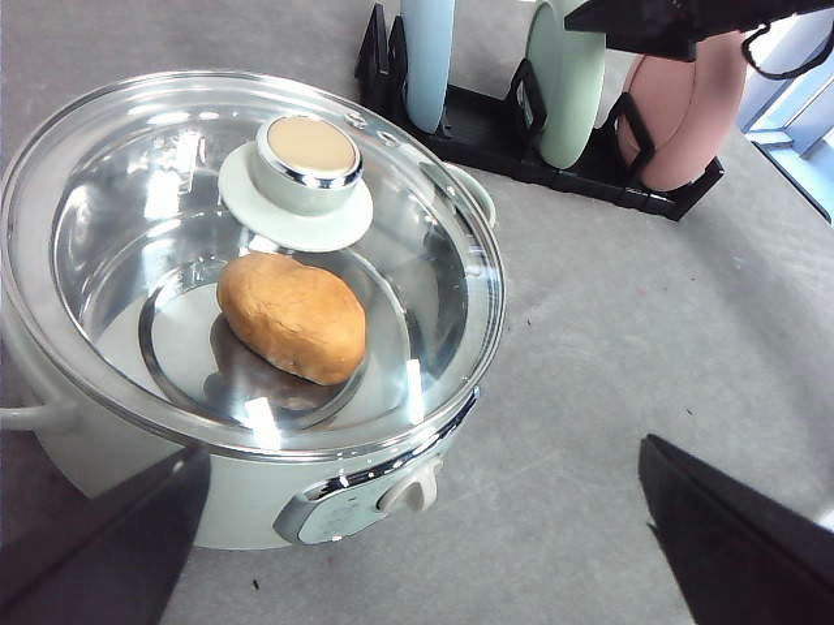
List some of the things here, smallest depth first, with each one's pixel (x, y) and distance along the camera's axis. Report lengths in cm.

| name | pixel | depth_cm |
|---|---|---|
| brown bread roll | [304, 320] | 31.7 |
| glass pot lid | [119, 233] | 32.7 |
| green plate | [568, 65] | 54.5 |
| pink plate | [688, 110] | 59.8 |
| black dish rack | [478, 130] | 67.7 |

